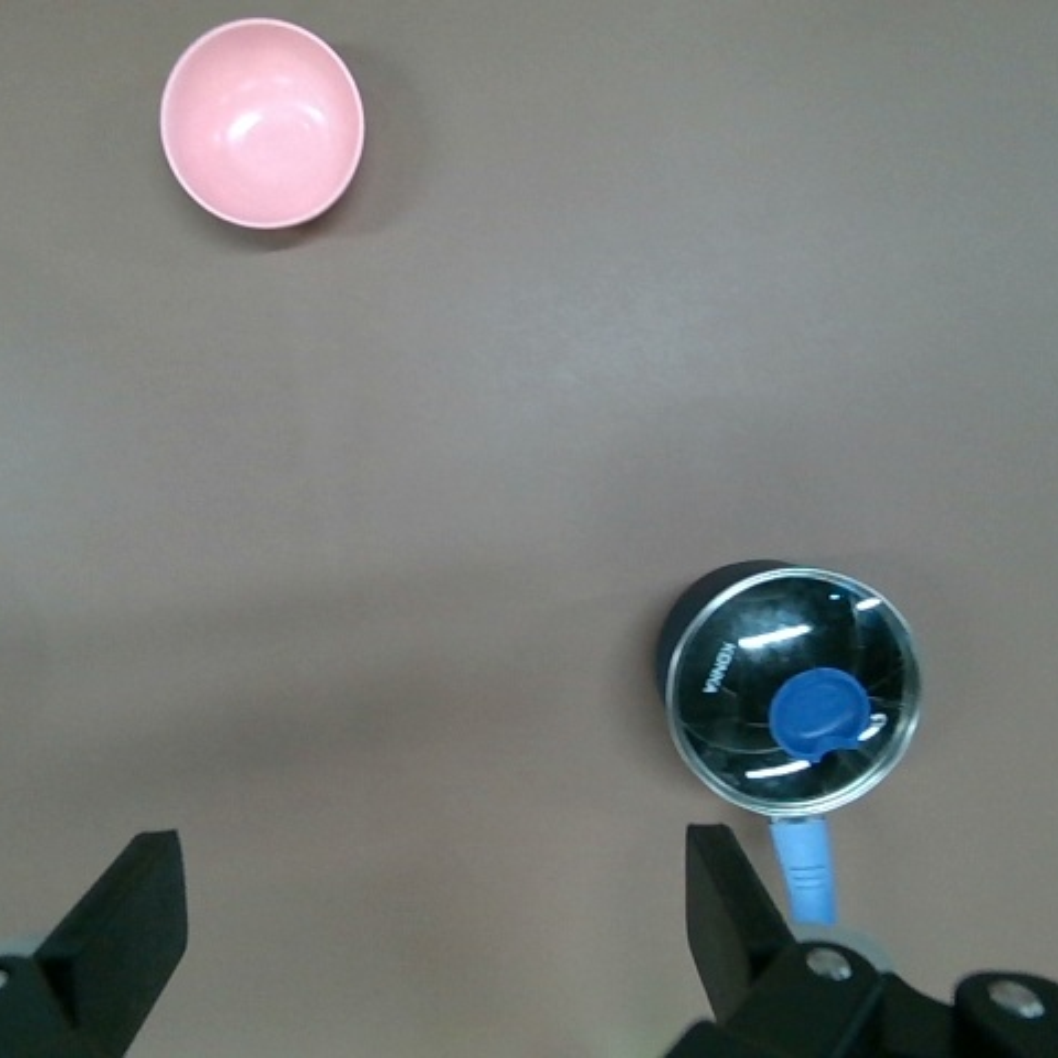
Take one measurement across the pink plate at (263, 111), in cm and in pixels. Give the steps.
Real size ≈ 13.7 cm
Edges: (162, 123), (362, 123)
Size in pixels = 362 − 162 = 200 px
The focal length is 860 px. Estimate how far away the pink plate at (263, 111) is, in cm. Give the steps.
Depth = focal length × real size / size in pixels = 860 × 13.7 / 200 = 58.9 cm
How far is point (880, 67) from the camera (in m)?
0.61
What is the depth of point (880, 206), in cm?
61.7
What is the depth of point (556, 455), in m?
0.64
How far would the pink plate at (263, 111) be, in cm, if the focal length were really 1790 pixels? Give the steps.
Depth = focal length × real size / size in pixels = 1790 × 13.7 / 200 = 122.6 cm
